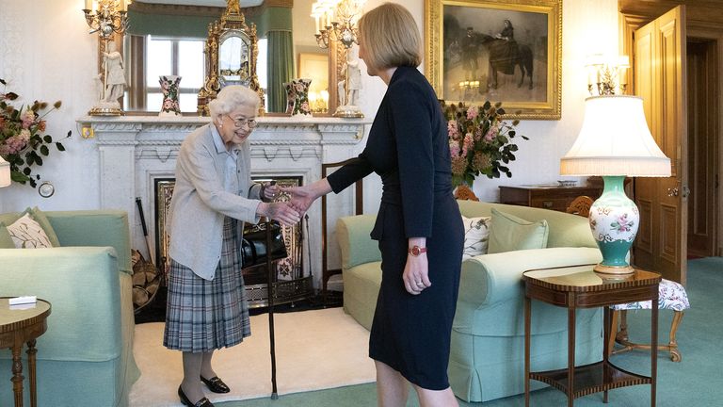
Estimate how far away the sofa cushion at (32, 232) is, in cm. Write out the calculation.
Opposite edges: (25, 213), (46, 248)
Actual size ≈ 20.6 cm
Apparent size = √((46 − 25)² + (248 − 213)²) = 41 px
Focal length ≈ 660 px
Depth = focal length × actual size ÷ apparent size = 660 × 20.6 ÷ 41 = 331.6 cm
